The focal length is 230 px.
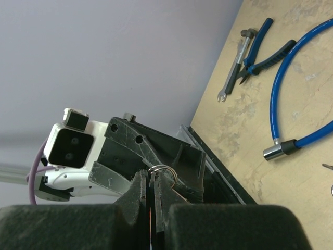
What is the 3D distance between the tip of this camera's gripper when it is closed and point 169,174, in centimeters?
2.1

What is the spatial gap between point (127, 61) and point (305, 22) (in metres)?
0.434

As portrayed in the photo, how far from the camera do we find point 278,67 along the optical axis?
0.475 metres

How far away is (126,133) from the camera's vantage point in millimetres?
217

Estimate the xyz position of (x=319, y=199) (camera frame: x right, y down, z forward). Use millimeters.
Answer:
(229, 111, 346)

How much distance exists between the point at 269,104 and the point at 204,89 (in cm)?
30.2

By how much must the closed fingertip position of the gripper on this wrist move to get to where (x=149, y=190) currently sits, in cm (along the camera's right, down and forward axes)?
(0.2, 0.1, -4.7)

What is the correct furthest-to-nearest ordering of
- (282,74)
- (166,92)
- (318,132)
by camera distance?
(166,92) > (282,74) > (318,132)

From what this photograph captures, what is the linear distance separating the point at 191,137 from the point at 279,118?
324 millimetres

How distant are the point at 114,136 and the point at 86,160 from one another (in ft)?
0.178

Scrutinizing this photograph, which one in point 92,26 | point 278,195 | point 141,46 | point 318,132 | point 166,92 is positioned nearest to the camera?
point 318,132

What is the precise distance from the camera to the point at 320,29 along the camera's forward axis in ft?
1.313

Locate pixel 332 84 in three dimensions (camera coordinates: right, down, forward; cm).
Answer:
(26.1, -6.4, 36.8)

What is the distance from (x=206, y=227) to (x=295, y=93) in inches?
18.09

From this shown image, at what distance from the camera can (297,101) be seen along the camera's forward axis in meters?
0.418

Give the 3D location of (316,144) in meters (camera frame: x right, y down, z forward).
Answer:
(0.238, 0.032, 0.369)

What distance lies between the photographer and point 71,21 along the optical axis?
1.879 feet

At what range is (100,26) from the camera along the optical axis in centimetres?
59.7

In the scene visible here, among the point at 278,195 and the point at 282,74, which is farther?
the point at 282,74

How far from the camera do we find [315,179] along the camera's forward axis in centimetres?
35.8

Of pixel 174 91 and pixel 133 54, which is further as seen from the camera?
pixel 174 91

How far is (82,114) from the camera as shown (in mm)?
248

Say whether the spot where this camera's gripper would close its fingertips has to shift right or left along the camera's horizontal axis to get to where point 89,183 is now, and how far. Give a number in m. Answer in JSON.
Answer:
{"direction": "left", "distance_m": 0.132}

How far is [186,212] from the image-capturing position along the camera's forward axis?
1.37 inches

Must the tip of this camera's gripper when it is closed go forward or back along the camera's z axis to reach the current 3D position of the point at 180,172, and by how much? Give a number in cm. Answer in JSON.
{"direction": "forward", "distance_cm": 2.9}

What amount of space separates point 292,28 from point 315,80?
135 mm

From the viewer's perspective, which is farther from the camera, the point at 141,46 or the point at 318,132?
the point at 141,46
